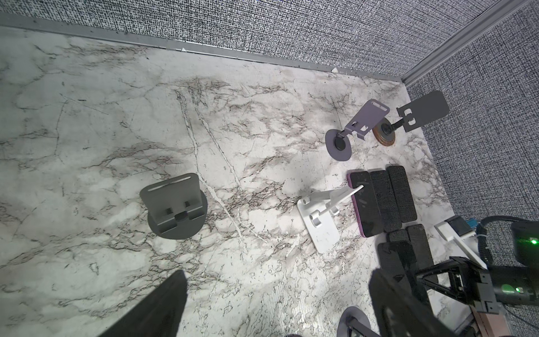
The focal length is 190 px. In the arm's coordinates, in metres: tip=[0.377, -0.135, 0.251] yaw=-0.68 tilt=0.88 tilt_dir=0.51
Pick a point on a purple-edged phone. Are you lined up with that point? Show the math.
Purple-edged phone: pixel (363, 198)
Spot straight below the gripper: (214, 255)
Offset right in the picture ≈ 0.335 m
Offset up in the picture ≈ 0.110 m
Picture right, in the arm's axes = (cos(yaw), sin(yaw)) = (cos(-0.68), sin(-0.68)) = (0.778, -0.629)
Picture up, in the arm's axes = (-sin(yaw), cos(yaw)) = (0.629, 0.778)
Move = offset right * picture right + offset up * picture up = 0.335 * (0.778, -0.629) + 0.110 * (0.629, 0.778) = (0.330, -0.125) m
New position = tip + move = (0.377, -0.135) + (0.330, -0.125) = (0.707, -0.260) m
Length of the move = sqrt(0.330^2 + (-0.125)^2) = 0.353 m
Lined up (within 0.02 m)? 0.353 >= 0.02, so no
